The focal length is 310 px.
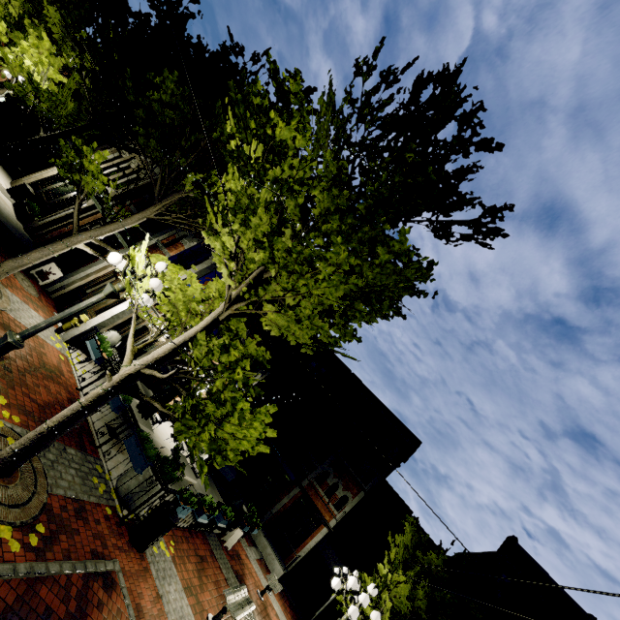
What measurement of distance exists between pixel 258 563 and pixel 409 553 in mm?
7643

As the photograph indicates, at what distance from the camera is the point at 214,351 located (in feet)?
14.0

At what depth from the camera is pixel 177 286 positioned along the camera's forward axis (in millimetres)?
6109

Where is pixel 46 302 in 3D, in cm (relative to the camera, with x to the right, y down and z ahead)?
(-913, -25, 1073)

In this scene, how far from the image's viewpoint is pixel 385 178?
4.37 m

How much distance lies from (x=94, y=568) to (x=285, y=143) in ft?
26.5

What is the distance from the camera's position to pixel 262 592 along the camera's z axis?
12.7 meters

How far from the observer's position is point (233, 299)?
18.1 feet

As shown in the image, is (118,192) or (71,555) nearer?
(71,555)

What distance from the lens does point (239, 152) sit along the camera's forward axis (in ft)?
14.3

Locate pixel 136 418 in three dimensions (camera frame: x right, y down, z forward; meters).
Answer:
(-4.65, 2.89, 8.29)

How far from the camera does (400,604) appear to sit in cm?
1376

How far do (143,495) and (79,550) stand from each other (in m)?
2.06

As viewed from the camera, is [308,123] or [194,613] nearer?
[308,123]

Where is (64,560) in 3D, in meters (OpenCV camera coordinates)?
(-3.84, 3.91, 4.84)

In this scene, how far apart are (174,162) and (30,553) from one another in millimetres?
8600

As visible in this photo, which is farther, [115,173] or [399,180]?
[115,173]

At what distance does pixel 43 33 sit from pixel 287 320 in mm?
19100

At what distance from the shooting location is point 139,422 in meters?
8.94

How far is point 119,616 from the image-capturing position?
204 inches

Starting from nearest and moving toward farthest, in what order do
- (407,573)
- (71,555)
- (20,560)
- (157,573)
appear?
(20,560), (71,555), (157,573), (407,573)

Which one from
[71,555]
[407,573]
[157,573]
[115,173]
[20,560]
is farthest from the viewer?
[115,173]

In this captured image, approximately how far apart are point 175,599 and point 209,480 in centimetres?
1075
